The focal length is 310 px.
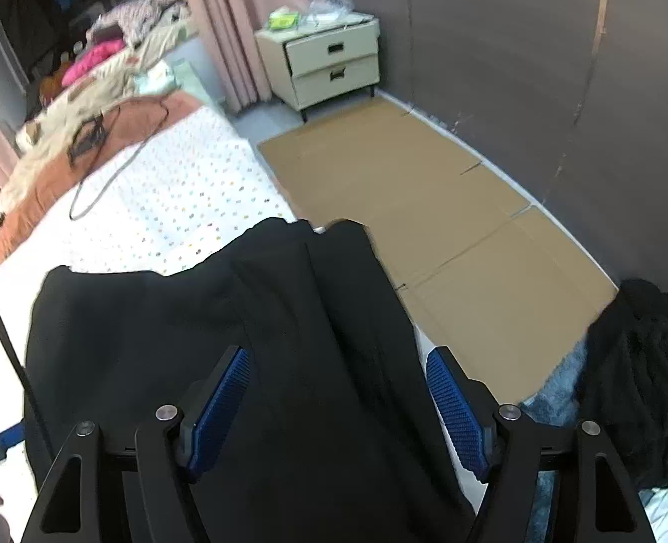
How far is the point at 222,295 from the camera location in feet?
0.89

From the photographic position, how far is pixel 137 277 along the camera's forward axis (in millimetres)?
277

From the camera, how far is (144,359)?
240mm

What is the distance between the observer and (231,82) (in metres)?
1.36

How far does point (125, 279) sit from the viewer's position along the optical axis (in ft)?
0.89

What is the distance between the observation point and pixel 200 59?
1311 millimetres
